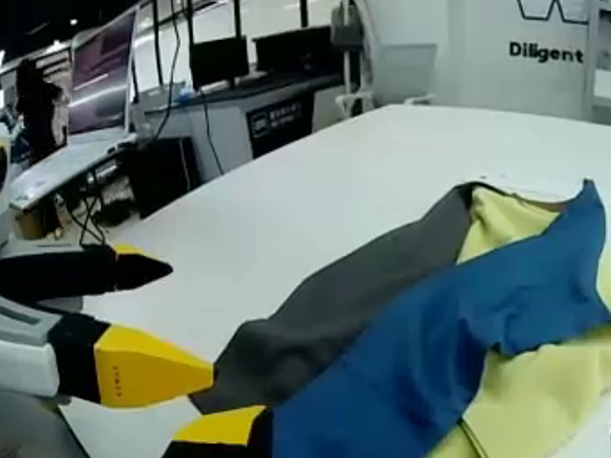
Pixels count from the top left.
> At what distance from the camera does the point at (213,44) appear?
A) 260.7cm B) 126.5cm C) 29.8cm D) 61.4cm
A
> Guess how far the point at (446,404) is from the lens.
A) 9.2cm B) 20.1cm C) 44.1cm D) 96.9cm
B
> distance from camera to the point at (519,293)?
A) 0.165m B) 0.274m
B
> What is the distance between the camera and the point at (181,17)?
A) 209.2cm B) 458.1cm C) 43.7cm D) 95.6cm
B
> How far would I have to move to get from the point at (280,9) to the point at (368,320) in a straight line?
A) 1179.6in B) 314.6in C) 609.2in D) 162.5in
D
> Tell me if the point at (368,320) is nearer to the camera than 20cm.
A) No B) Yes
A
